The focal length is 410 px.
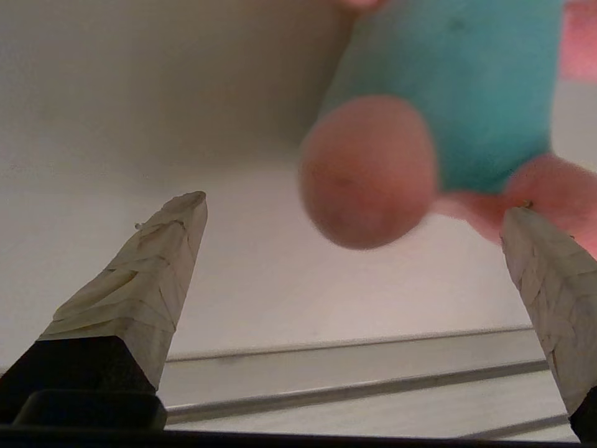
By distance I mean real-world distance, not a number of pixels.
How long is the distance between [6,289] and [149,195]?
7.2cm

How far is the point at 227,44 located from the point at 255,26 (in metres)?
0.018

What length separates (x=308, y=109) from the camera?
0.721ft

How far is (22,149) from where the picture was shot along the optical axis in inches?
7.08

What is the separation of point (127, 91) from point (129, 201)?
5.1cm

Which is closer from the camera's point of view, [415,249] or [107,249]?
[107,249]

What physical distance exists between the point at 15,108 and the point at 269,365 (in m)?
0.173

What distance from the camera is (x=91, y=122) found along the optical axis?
0.616 feet

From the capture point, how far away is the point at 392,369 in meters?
0.257

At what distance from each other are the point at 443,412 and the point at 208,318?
17.9 centimetres

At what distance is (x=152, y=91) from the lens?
0.641 feet

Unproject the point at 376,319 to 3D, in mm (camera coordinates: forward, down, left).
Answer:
(247, 59, -48)

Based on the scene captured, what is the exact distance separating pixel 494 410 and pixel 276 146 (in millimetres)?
246

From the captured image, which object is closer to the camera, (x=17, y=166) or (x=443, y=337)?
(x=17, y=166)

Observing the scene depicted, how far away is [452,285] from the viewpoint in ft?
0.856

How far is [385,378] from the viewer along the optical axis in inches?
10.07

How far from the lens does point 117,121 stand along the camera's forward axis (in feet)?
0.627

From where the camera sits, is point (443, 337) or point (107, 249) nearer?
point (107, 249)

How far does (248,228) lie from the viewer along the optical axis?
214mm

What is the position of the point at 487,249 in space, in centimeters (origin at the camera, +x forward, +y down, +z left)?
(26.5, 1.7, -12.6)

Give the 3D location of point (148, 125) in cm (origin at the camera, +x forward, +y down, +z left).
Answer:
(19.6, -4.7, 7.1)
